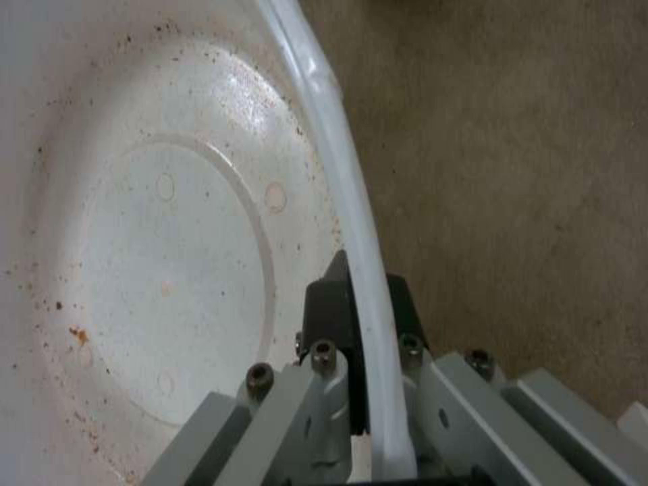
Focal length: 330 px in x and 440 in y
Q: What's the camera's distance to the spot at pixel [444, 90]?
A: 612 millimeters.
Q: What's the camera's distance to the spot at pixel [424, 79]?
A: 622 millimeters.
Q: What's the camera's distance to the spot at pixel [553, 264]?
A: 585 millimeters.
Q: What's the camera's distance to the spot at pixel [455, 84]?
A: 604 millimeters.
Q: What's the camera's distance to the spot at pixel [497, 89]?
A: 580 millimeters.
